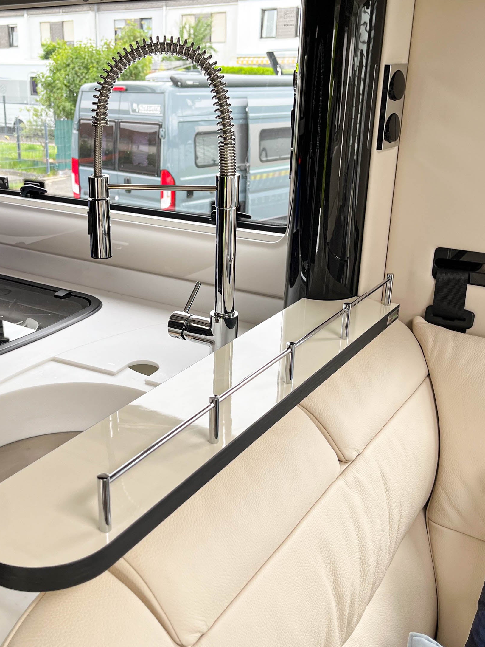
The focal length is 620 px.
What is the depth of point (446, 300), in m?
1.433
